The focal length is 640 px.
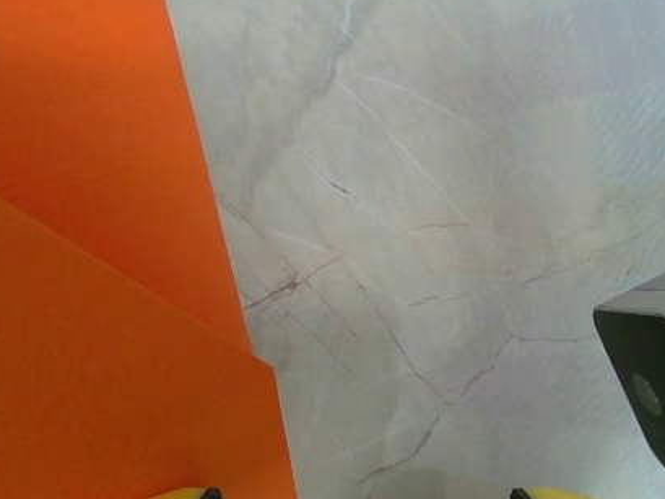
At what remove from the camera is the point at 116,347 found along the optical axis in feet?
0.28

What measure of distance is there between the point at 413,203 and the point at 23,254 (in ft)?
0.29

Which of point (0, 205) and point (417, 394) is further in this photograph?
point (417, 394)

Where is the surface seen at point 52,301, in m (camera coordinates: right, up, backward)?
(-0.035, -0.007, -0.080)

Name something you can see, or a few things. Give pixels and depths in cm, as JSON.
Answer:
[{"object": "paper", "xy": [12, 295], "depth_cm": 7.7}]

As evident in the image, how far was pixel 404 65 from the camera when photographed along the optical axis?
147 mm

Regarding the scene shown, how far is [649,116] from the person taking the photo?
0.885 feet

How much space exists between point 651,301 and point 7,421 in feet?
0.37

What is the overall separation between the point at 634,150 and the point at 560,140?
7.0 cm

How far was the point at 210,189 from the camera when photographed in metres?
0.10

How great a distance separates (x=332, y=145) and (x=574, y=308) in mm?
119

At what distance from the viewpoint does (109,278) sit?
0.09 m

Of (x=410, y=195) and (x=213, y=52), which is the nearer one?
(x=213, y=52)

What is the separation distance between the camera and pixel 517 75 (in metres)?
0.19

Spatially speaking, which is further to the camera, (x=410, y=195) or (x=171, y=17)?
(x=410, y=195)

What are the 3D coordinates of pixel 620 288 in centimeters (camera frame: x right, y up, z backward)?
(10.9, -1.5, -23.7)

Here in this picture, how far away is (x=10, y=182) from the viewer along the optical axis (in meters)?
0.08

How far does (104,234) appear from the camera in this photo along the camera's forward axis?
0.287 ft
